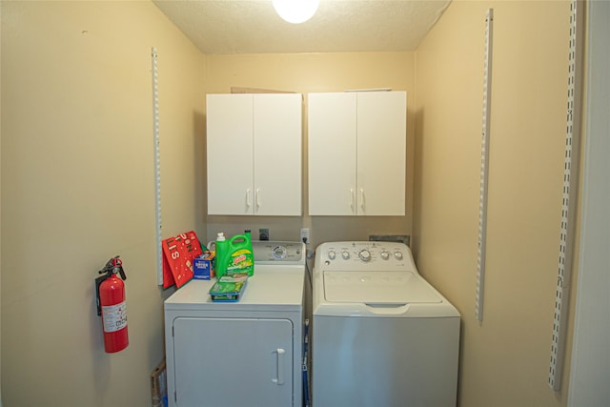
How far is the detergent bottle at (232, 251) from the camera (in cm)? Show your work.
Opposite edges: (248, 230), (248, 276)
Actual span ≈ 30.0 cm
Span in the image = 276 - 230 = 46 px
Focal length ≈ 240 px
Depth = focal length × actual span / span in the image = 240 × 30.0 / 46 = 156.5 cm
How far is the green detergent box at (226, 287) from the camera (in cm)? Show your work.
Opposite edges: (210, 288), (245, 288)
Actual span ≈ 18.5 cm
Span in the image = 245 - 210 = 35 px
Depth = focal length × actual span / span in the image = 240 × 18.5 / 35 = 126.9 cm
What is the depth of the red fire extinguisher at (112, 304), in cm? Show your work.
Opposite edges: (110, 258), (113, 353)
Actual span ≈ 38.1 cm
Span in the image = √((113 - 110)² + (353 - 258)²) = 95 px
Depth = focal length × actual span / span in the image = 240 × 38.1 / 95 = 96.3 cm
